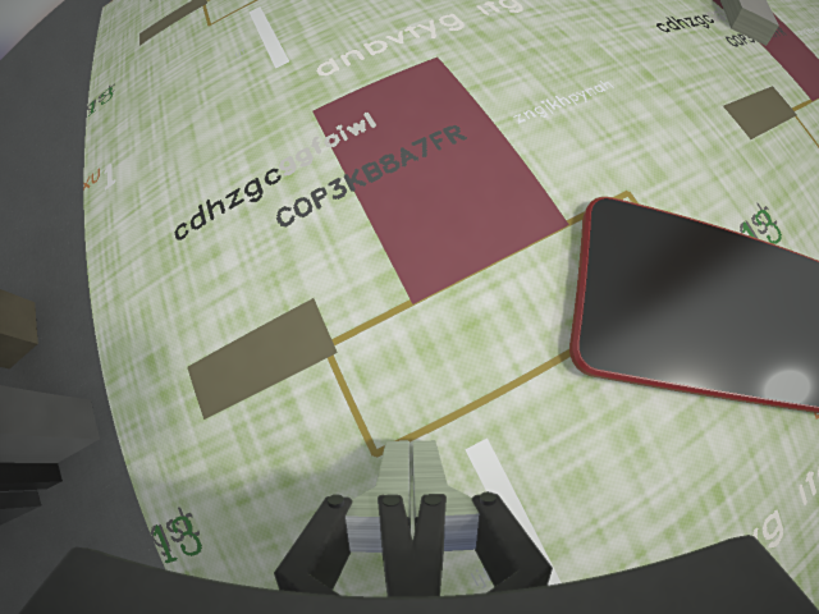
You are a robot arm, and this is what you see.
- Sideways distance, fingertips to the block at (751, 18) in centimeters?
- right: 23.7 cm
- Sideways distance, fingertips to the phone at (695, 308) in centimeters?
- right: 11.3 cm
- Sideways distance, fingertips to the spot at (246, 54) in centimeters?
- left: 10.4 cm
